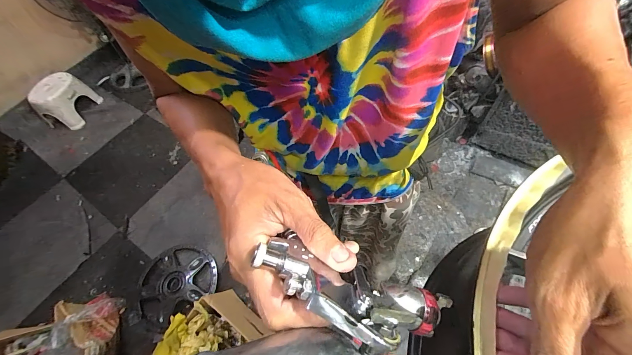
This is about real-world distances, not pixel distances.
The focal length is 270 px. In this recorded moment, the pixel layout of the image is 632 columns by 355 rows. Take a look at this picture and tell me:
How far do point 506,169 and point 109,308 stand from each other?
1.930 metres

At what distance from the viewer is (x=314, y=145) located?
37.5 cm

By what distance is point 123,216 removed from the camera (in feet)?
4.590

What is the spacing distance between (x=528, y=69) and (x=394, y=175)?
1.000 feet

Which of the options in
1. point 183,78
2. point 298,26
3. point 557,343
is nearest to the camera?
point 557,343

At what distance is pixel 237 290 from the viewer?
3.858ft

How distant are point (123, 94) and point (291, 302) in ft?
7.523

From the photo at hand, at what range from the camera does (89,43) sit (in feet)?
6.330

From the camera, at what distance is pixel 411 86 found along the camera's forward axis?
263 millimetres

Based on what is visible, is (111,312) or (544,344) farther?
(111,312)

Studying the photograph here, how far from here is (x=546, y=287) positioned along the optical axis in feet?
0.444

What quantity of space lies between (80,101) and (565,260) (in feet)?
7.470

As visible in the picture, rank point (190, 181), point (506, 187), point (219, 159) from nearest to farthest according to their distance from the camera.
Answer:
point (219, 159)
point (506, 187)
point (190, 181)

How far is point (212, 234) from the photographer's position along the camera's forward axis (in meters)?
1.374

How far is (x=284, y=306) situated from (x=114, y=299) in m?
1.380

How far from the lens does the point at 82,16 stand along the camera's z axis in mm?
1455

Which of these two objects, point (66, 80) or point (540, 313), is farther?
point (66, 80)

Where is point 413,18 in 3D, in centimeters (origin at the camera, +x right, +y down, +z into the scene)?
(7.3, -12.0, 20.6)

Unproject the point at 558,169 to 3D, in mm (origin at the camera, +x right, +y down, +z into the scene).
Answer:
(232, -8, 261)

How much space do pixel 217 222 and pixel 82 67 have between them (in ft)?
4.865

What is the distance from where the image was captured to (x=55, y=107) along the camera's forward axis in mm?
1576

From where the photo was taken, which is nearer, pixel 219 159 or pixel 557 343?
pixel 557 343

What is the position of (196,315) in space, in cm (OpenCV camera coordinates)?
(-42.8, 49.5, 98.1)
